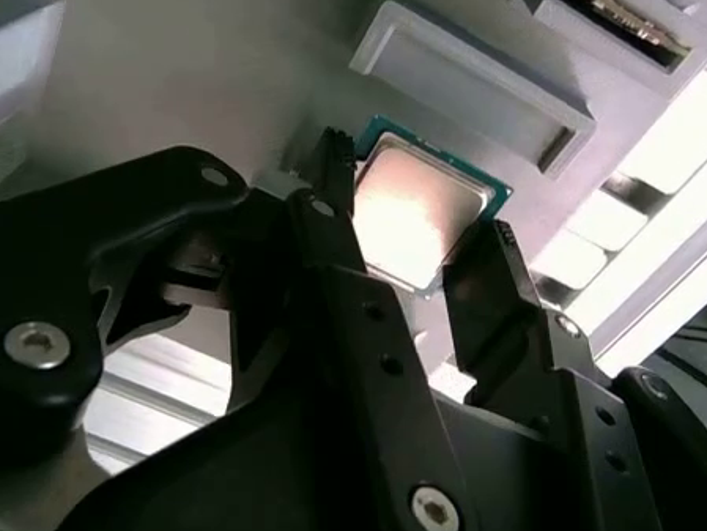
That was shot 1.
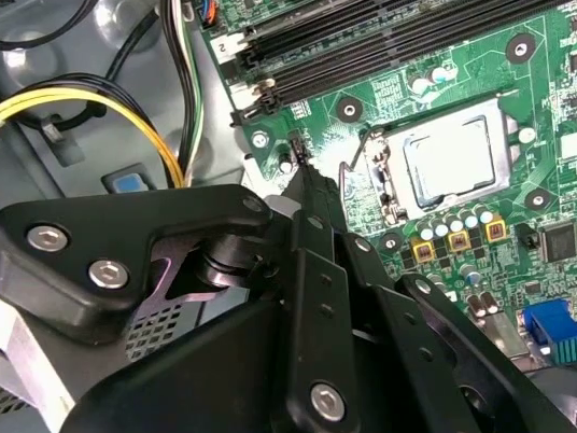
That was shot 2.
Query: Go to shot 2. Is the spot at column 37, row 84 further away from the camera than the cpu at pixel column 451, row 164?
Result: no
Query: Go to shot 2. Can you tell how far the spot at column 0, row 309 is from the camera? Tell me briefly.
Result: Its depth is about 71 millimeters.
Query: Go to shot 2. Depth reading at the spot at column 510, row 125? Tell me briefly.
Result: That's 195 millimeters.
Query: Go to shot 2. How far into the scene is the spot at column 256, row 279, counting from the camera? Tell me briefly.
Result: Somewhere near 112 millimeters.
